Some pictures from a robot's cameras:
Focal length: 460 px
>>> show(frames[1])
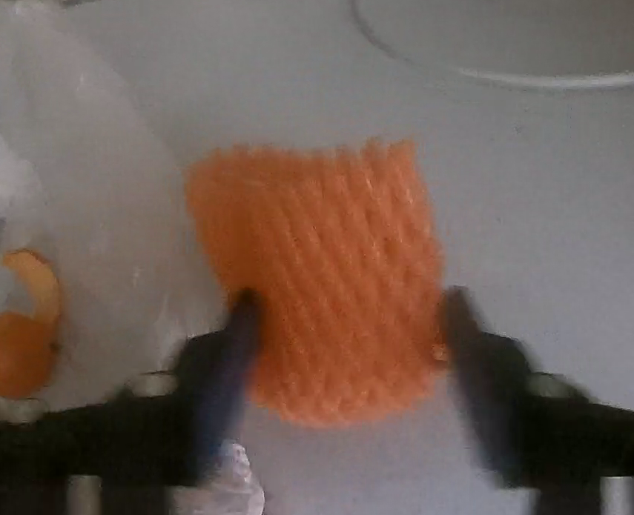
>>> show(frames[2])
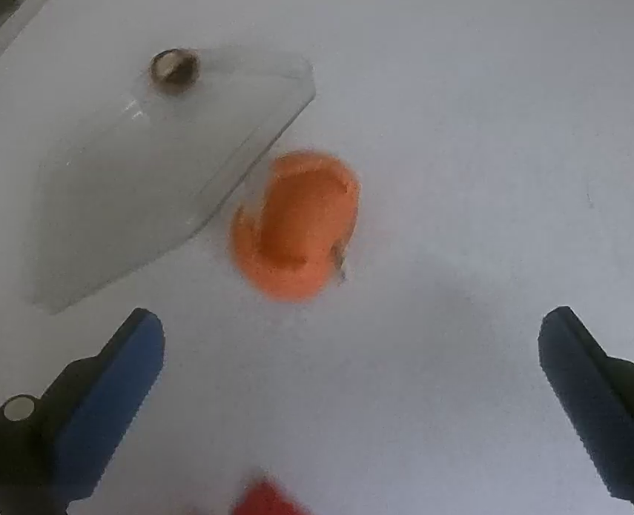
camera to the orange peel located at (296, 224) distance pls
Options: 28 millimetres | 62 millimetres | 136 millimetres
136 millimetres
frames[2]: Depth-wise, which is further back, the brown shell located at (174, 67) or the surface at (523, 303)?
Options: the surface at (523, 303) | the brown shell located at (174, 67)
the brown shell located at (174, 67)
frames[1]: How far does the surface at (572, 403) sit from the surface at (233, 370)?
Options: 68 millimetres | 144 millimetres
68 millimetres
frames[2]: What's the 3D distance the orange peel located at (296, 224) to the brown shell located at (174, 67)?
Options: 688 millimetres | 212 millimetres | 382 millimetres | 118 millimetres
118 millimetres
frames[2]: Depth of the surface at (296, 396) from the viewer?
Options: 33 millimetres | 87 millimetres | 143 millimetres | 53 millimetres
143 millimetres
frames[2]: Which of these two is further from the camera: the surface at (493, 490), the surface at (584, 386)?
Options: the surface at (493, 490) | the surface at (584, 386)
the surface at (493, 490)
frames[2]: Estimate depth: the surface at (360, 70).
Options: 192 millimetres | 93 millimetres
192 millimetres
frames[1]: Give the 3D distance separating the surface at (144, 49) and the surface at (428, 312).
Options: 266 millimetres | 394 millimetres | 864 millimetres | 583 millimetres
266 millimetres
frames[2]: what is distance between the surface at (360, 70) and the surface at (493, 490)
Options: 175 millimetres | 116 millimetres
175 millimetres
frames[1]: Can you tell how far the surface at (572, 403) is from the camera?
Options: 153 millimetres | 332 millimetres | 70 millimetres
70 millimetres
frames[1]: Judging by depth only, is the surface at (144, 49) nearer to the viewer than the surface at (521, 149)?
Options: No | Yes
No
